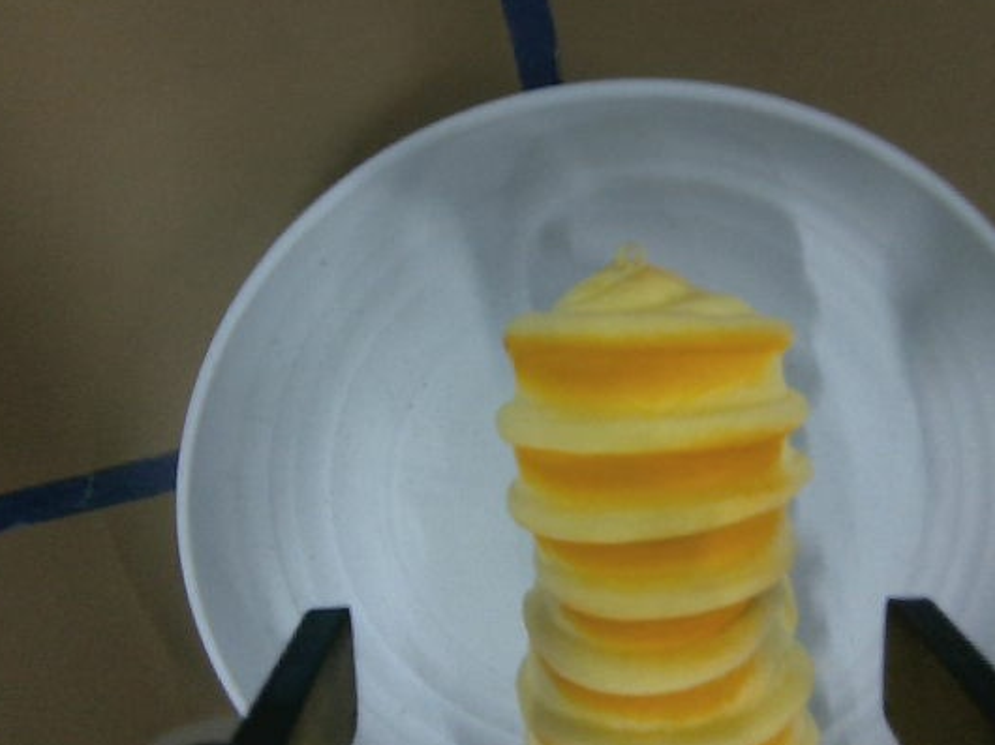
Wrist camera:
Prompt: How far is the plate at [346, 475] beyond where the jaws currently end, along the gripper axis?
A. 0.102 meters
B. 0.055 meters
Response: B

Prompt: Give the lateral move that would center the gripper on the plate.
A. left: 0.061 meters
B. right: 0.061 meters
Response: A

